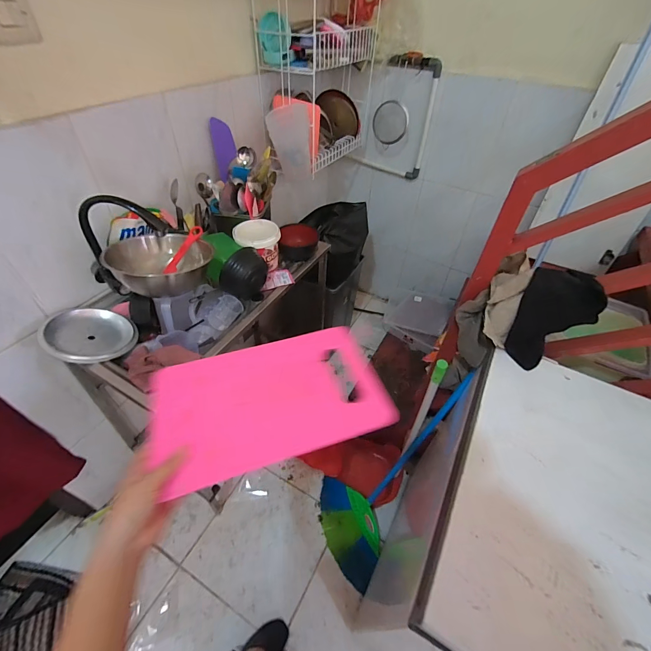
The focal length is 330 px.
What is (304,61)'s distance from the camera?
0.98 m

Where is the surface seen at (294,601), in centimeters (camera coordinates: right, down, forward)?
(-10.0, 87.9, 104.3)

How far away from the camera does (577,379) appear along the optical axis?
0.66 meters

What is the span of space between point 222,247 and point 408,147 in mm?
982

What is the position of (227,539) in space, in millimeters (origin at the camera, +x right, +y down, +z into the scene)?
(-347, 757, 1159)

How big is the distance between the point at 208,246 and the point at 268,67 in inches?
26.87

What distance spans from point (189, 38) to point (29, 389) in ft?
3.21

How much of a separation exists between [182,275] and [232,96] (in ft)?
2.03

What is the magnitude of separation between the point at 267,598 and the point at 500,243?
48.67 inches

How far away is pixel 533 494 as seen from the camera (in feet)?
1.62

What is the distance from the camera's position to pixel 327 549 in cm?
113.4

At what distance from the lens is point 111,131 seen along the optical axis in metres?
0.75

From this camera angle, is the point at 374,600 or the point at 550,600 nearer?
the point at 550,600

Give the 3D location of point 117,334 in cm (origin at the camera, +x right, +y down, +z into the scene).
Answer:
(-52.7, 2.2, 82.9)

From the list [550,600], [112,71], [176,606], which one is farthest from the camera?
[176,606]

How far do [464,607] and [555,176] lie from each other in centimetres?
65.3

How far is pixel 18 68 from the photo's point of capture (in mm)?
579

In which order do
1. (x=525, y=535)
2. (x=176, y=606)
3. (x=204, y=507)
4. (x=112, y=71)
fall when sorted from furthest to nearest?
(x=204, y=507), (x=176, y=606), (x=112, y=71), (x=525, y=535)

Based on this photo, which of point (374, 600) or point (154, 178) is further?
point (374, 600)

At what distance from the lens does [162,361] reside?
28.65 inches

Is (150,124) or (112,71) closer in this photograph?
(112,71)

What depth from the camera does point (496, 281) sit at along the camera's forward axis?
71.3 cm

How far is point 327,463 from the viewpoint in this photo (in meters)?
1.30
